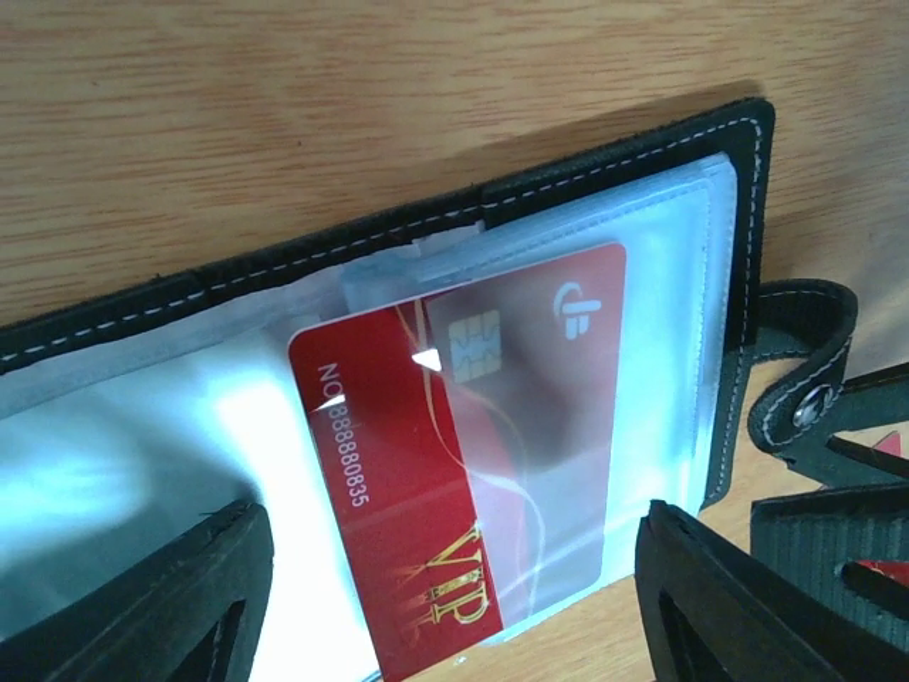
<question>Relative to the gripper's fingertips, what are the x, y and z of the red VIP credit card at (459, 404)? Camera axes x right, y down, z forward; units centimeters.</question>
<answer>(0.1, -2.2, -0.1)</answer>
